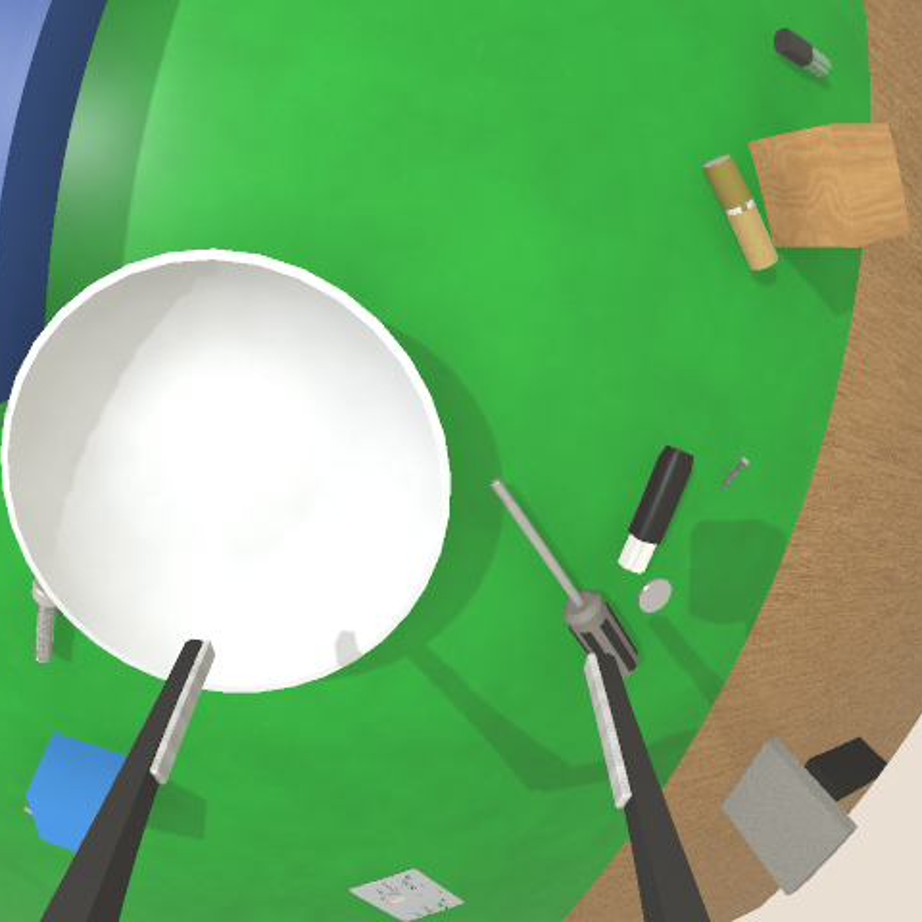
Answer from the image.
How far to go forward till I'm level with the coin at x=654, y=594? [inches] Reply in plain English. The coin at x=654, y=594 lies ahead of the gripper tips, along the gripper axis, by 3.7 in.
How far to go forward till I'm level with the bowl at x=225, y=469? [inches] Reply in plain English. The bowl at x=225, y=469 lies ahead of the gripper tips, along the gripper axis, by 2.7 in.
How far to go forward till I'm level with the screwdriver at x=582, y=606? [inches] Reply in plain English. The screwdriver at x=582, y=606 lies ahead of the gripper tips, along the gripper axis, by 3.0 in.
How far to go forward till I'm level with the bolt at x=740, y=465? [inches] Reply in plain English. The bolt at x=740, y=465 lies ahead of the gripper tips, along the gripper axis, by 4.4 in.
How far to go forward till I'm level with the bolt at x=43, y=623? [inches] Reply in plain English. The bolt at x=43, y=623 lies ahead of the gripper tips, along the gripper axis, by 1.2 in.
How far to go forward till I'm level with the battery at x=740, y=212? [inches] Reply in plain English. The battery at x=740, y=212 lies ahead of the gripper tips, along the gripper axis, by 4.7 in.
